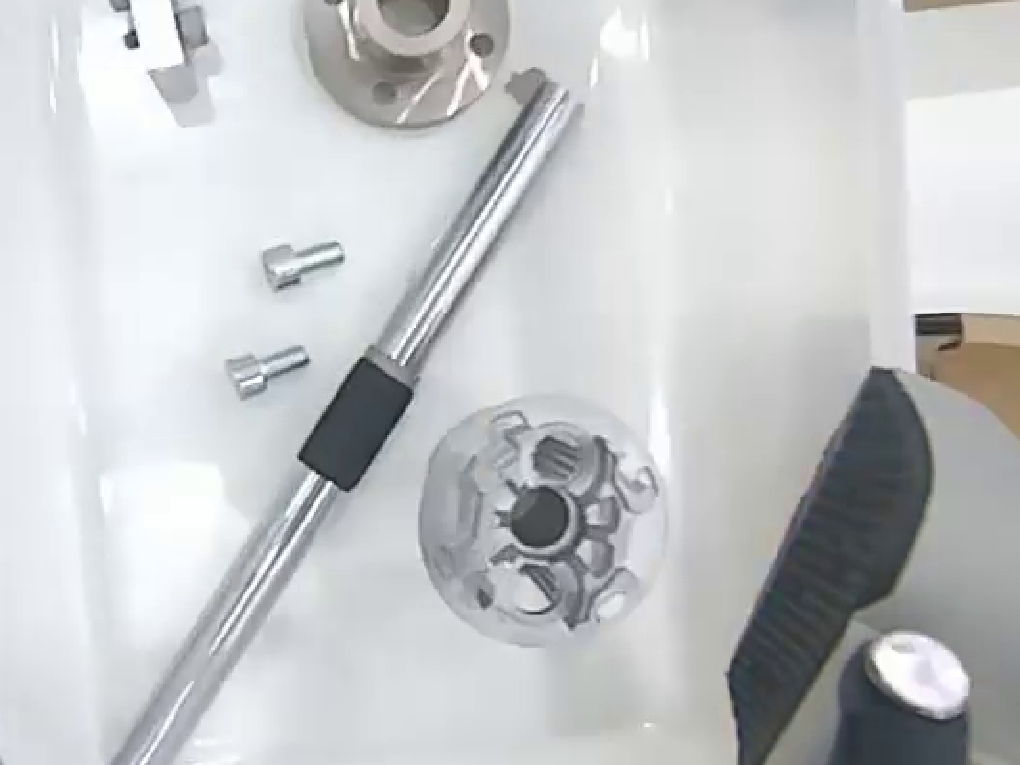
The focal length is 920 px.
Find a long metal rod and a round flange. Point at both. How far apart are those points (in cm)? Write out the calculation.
Long metal rod: pixel (263, 564), depth ≈ 25.9 cm
Round flange: pixel (409, 2), depth ≈ 25.2 cm
Gap across the image ≈ 16.1 cm
Depth gap = 25.9 - 25.2 = 0.7 cm
Total distance = sqrt(gap across the image^2 + depth gap^2) = sqrt(16.1^2 + 0.7^2) = 16.1 cm
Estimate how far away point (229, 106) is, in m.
0.256
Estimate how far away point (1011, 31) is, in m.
0.271
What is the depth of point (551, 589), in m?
0.207
